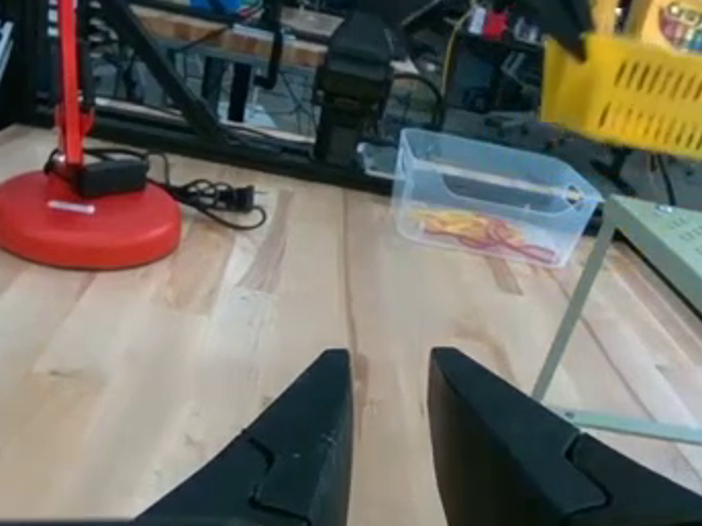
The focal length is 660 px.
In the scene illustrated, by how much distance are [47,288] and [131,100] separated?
0.462 metres

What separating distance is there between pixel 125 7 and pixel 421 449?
55.0 cm

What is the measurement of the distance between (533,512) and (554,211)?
2.173 feet

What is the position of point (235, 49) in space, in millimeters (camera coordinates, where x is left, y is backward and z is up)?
(294, -1701, 544)

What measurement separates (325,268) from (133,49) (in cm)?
33.3

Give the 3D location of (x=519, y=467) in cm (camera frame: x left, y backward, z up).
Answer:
(-1.8, -6.9, -2.1)

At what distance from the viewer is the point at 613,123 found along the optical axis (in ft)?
1.306

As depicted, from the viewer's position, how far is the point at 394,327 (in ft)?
1.659

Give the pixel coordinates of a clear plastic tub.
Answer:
(494, 196)

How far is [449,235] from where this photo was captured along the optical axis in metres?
0.683

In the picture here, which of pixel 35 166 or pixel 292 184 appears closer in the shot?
pixel 35 166

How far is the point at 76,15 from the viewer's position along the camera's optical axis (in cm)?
53.6

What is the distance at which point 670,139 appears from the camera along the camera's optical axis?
40.0 centimetres

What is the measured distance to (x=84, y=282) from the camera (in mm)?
466

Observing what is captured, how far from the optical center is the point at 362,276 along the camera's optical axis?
570mm

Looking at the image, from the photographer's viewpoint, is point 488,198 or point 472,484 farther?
point 488,198

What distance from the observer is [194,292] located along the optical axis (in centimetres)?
48.5

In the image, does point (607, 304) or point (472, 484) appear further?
point (607, 304)
